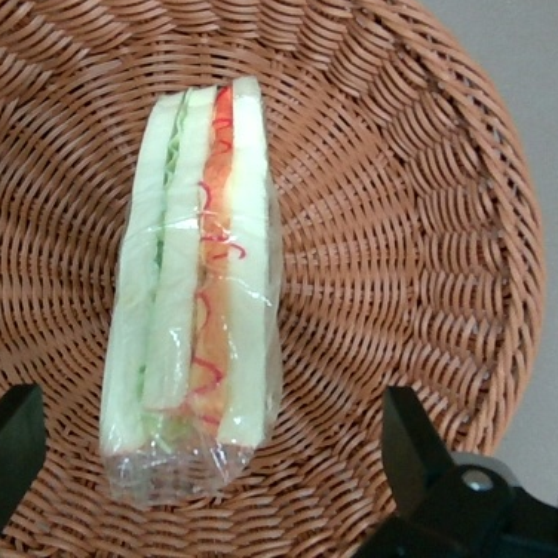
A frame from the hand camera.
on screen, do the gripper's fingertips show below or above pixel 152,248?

The gripper's fingertips appear below pixel 152,248 in the photo.

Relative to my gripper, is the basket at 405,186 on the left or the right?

Going by the photo, right.

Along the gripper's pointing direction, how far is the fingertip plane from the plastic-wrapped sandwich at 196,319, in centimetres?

Looks like 1.3 cm.

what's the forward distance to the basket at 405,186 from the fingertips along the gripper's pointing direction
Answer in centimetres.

Estimated 11.7 cm.

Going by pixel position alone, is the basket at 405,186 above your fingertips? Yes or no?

Yes.

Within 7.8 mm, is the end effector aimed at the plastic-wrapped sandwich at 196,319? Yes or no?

No.

